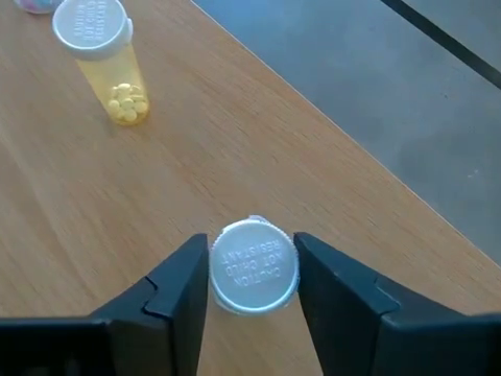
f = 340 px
If both were identical tools, which would look smaller to this wrist camera, the yellow bottle located at [115, 73] or the white-capped bottle located at [254, 267]? the yellow bottle
Suppose a depth sensor's output is colored so far things are bright and near things are dark. Which of the white-capped bottle located at [254, 267] or the yellow bottle located at [115, 73] shows up brighter? the yellow bottle
If the photo were mistakenly rotated 180 degrees and then flipped left-to-right, which side of centre would the yellow bottle located at [115, 73] be on, left or right? left
